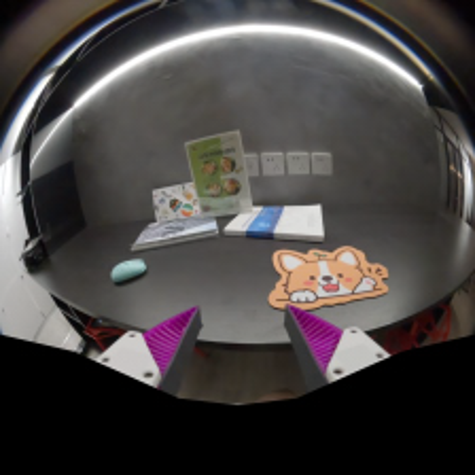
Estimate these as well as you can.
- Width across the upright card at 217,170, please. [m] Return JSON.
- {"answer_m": 0.210}
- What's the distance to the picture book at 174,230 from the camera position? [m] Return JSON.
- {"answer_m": 0.649}
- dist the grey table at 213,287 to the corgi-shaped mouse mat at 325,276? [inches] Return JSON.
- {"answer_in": 9.1}
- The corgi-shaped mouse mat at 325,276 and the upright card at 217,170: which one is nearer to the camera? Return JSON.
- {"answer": "corgi-shaped mouse mat"}
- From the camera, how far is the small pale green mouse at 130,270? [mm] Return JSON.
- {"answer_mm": 405}
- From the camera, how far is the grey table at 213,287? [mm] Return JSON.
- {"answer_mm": 366}
